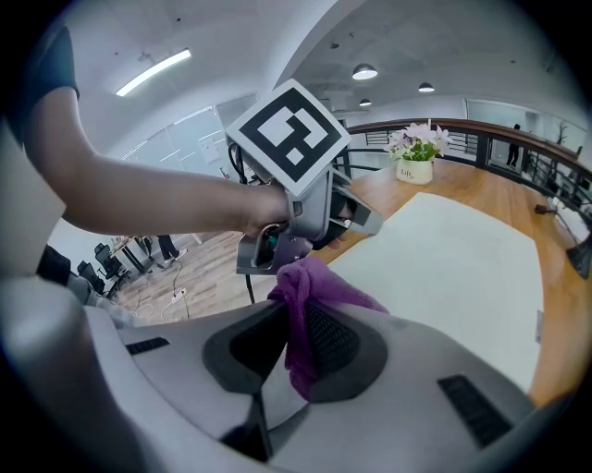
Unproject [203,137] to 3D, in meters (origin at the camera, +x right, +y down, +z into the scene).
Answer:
(-2.004, -2.041, 2.333)

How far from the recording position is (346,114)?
177.18 inches

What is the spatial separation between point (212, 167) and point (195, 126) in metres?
1.02

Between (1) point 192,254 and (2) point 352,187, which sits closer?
(2) point 352,187

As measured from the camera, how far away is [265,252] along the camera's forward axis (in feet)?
0.44

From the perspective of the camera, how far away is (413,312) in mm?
88

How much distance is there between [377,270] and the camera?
0.13 metres

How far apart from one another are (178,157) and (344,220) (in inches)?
145.48

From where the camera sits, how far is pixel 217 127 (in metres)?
2.37

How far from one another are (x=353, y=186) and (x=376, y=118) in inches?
254.06

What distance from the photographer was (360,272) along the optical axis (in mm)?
139

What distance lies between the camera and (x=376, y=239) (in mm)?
168

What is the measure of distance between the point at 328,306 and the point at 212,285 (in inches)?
65.82

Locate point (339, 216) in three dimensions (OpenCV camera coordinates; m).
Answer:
(0.043, -0.016, 0.140)

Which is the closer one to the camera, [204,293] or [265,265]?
[265,265]

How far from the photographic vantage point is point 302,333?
101mm

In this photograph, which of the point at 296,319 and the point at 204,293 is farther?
the point at 204,293

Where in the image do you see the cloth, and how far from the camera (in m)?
(301, 304), 0.100 m
